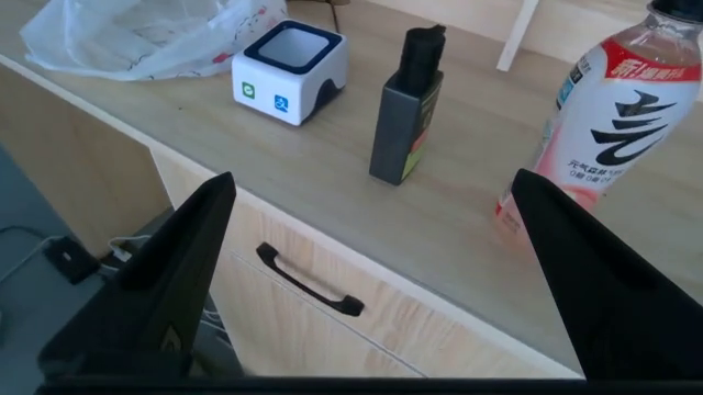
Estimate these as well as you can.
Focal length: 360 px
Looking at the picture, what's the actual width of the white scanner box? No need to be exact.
5 in

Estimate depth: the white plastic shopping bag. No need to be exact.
20 in

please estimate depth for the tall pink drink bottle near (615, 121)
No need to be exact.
8 in

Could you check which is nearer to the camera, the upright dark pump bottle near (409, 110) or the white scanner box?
The upright dark pump bottle

